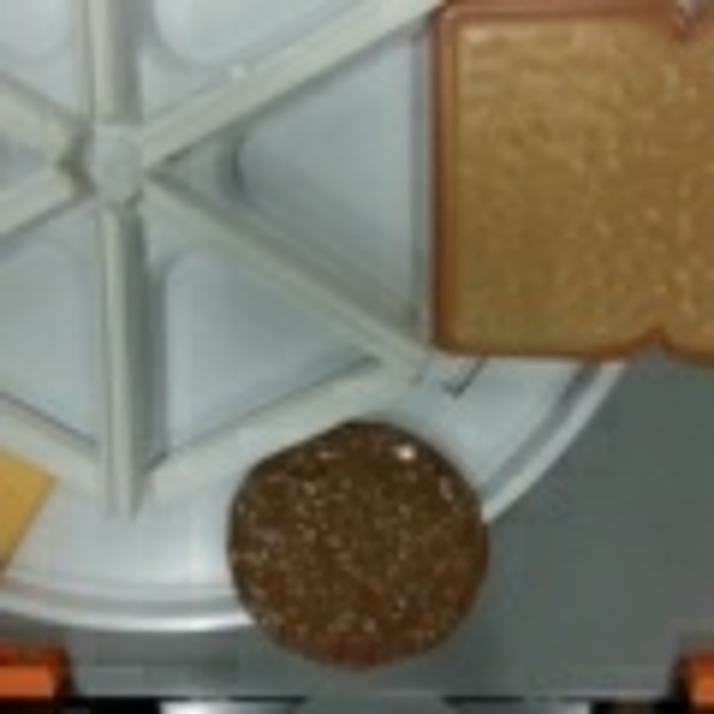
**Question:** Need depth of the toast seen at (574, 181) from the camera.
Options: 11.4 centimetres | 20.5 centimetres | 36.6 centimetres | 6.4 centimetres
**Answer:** 20.5 centimetres

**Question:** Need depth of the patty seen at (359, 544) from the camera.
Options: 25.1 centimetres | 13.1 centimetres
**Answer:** 25.1 centimetres

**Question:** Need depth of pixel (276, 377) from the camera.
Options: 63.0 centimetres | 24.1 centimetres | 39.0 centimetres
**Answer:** 24.1 centimetres

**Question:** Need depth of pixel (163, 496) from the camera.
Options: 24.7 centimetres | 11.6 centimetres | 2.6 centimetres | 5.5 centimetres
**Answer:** 24.7 centimetres

